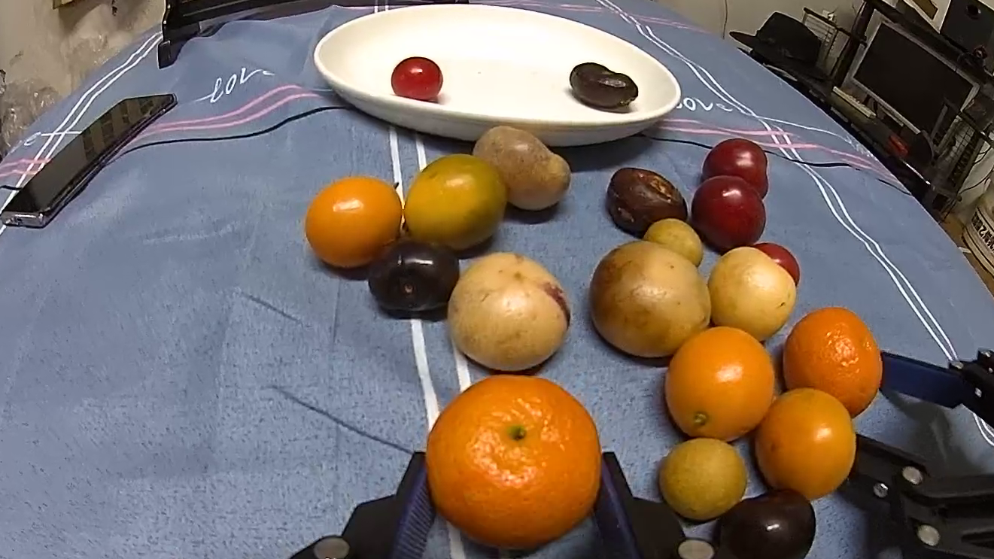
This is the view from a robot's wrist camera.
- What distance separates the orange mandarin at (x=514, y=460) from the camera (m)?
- 0.098 m
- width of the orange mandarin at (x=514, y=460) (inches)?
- 1.6 in
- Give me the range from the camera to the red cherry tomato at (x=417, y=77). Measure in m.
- 0.233 m
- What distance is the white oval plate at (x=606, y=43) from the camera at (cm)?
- 32.8 cm
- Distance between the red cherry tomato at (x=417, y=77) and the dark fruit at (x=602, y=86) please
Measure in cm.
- 12.0 cm
